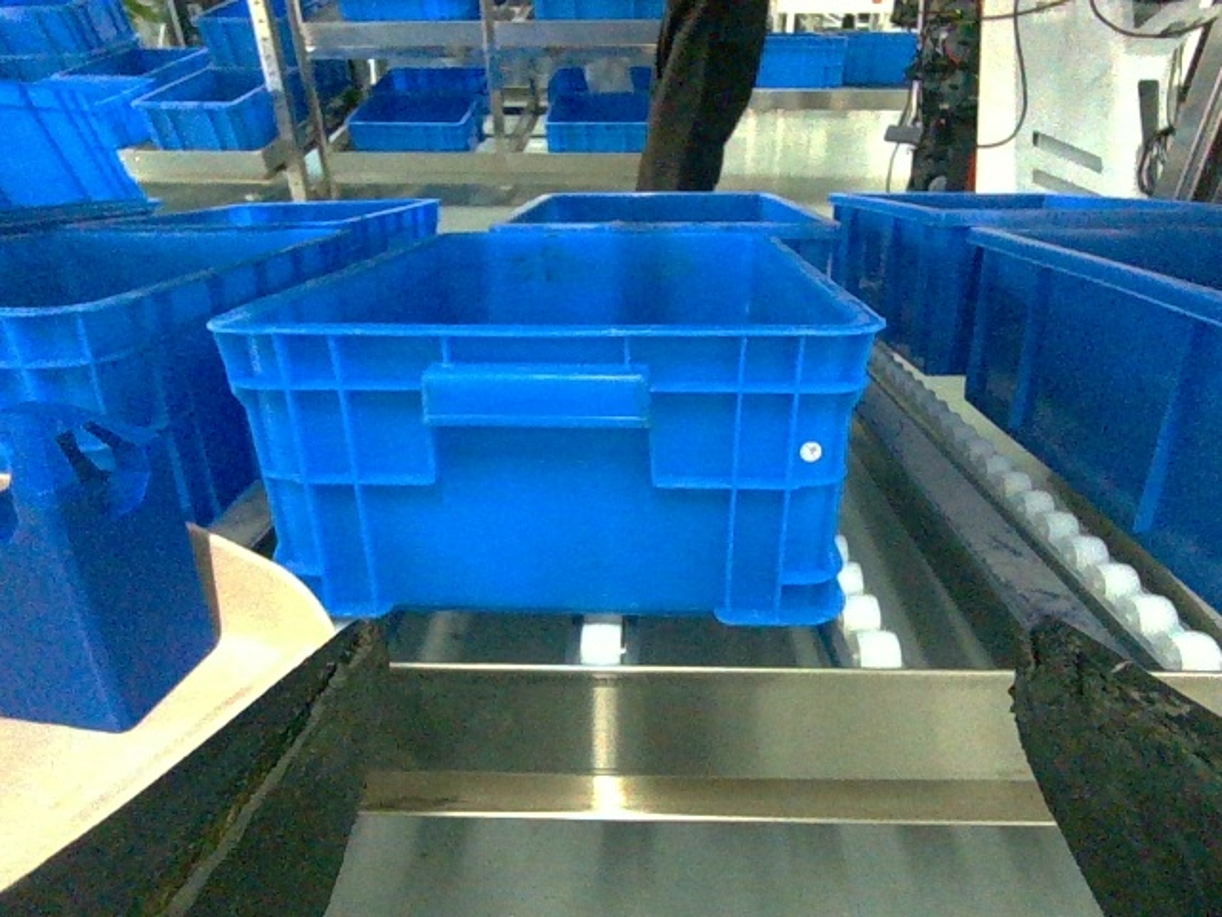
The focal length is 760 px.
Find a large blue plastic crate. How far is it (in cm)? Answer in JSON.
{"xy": [506, 421], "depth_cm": 34.7}
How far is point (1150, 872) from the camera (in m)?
0.076
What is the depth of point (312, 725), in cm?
7.8
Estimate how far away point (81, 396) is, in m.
0.407
